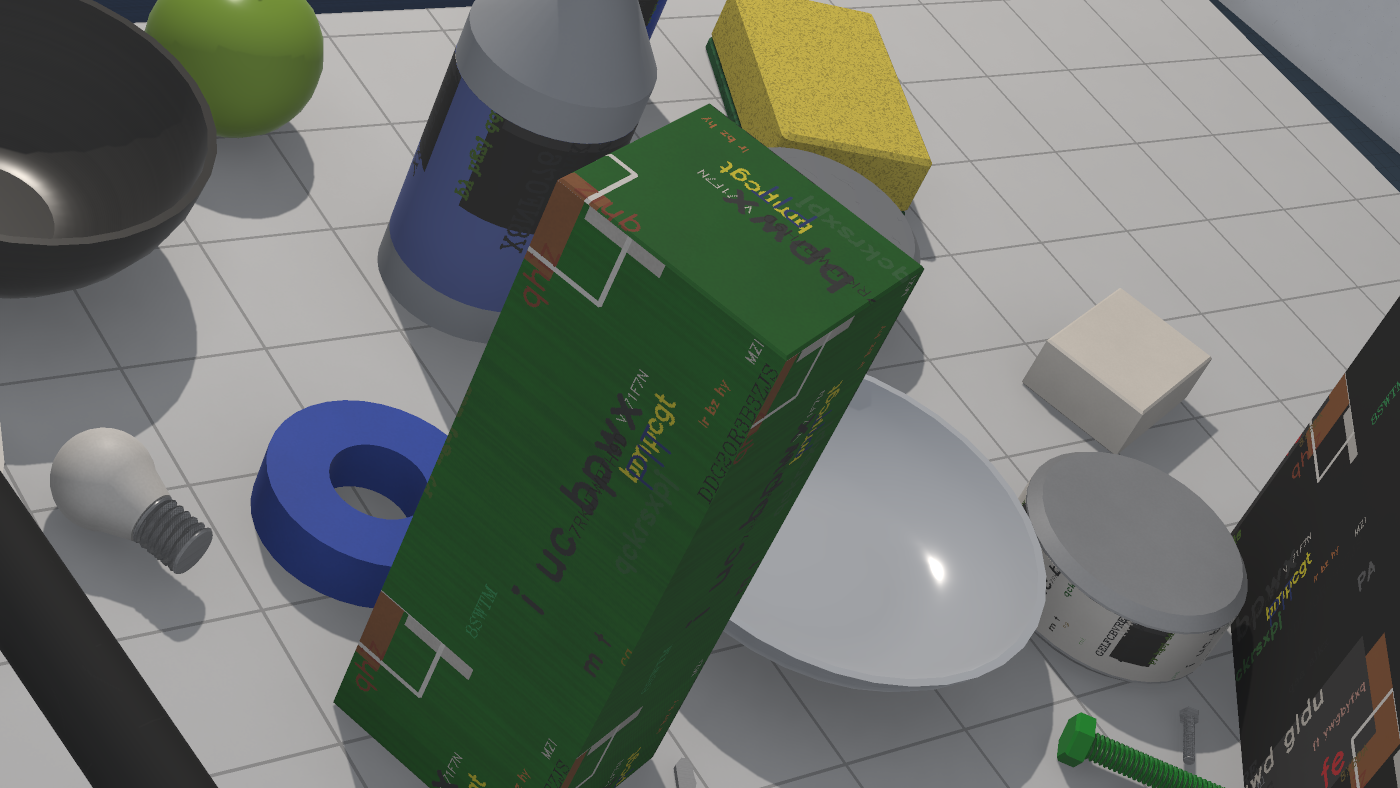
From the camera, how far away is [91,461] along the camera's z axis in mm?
760

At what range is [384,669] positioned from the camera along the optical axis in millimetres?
746

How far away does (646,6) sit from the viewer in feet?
3.323

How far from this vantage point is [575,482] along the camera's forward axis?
0.677 metres

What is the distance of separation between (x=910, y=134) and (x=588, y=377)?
1.365 ft

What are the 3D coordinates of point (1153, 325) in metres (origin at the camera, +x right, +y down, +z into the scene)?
(0.178, -0.027, 1.031)

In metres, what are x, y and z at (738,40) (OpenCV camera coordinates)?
(0.016, -0.144, 1.071)

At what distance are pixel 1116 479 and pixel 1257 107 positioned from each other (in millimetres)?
381

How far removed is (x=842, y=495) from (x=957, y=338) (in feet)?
0.422

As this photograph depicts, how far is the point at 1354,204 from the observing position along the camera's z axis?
1.215 meters

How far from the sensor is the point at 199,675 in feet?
2.474

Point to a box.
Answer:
(621,460)

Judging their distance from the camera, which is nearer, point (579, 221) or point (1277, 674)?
point (579, 221)

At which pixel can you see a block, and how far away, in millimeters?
(1116, 370), 998 millimeters

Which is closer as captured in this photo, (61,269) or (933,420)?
(61,269)

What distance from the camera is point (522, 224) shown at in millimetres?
875

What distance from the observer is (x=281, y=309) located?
88.3 centimetres

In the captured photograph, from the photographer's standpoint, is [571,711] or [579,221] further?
[571,711]

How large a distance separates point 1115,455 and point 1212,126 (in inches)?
12.97
